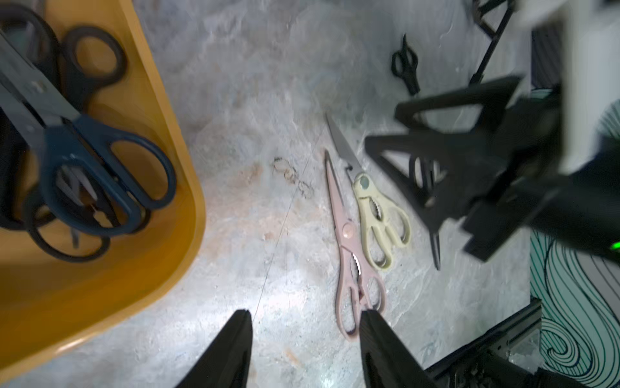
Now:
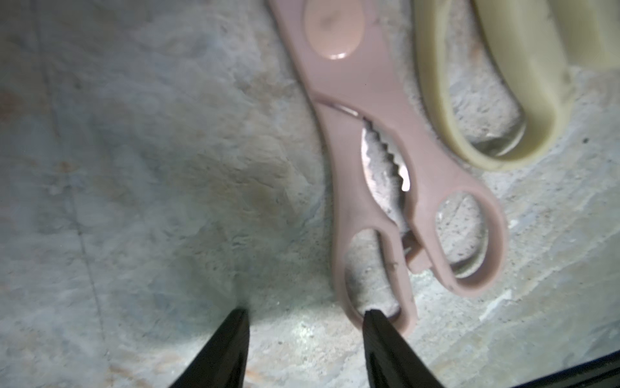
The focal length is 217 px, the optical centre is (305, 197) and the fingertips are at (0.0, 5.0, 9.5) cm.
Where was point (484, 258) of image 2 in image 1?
[380, 305]
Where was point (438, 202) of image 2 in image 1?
[367, 279]
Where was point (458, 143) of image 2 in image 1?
[371, 261]
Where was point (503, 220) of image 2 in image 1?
[384, 289]
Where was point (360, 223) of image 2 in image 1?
[346, 284]
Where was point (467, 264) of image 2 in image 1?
[376, 306]
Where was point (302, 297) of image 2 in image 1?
[324, 316]
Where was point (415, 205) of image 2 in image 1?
[361, 279]
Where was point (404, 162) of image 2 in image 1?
[359, 265]
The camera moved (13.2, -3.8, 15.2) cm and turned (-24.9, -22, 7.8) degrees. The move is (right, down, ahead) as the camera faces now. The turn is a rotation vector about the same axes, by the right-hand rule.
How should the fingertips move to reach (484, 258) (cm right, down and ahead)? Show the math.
Same point in image 1: (380, 305)
Lens distortion: small, but non-square pixels can throw off triangulation
Depth by eye ≈ 10.0 cm
Right of the camera ≈ 8.3 cm
Down from the camera ≈ 2.6 cm
From the fingertips = (right, down, depth) - fingertips = (8.3, 2.6, 10.0) - (0.0, 5.0, 9.5) = (8.3, -2.4, 0.5) cm
Would closing now pinch that exact spot? no
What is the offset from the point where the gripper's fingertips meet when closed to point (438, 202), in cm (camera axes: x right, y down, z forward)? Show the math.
Same point in image 1: (367, 279)
Lens distortion: small
Corrected for the turn = (367, 279) rotated by (24.9, 22, -7.8) degrees = (473, 170)
Disparity in x = 473 - 438 = 35 px
Pixels from centre = 473 - 305 = 168 px
Depth = (focal length × move right - pixels from centre × move ahead) / disparity = (217 × 13.2 - 168 × 15.2) / 35 = (2864.4 - 2553.6) / 35 = 310.8 / 35 = 8.9 cm
Right of the camera = (x - centre x) × depth / focal length = (438 - 305) × 8.9 / 217 = 5.5 cm
Down from the camera = (y - centre y) × depth / focal length = (202 - 197) × 8.9 / 217 = 0.2 cm
From the fingertips = (right, down, depth) - fingertips = (5.5, 0.2, 8.9) - (0.0, 5.0, 9.5) = (5.5, -4.8, -0.6) cm
Would closing now pinch that exact spot? no
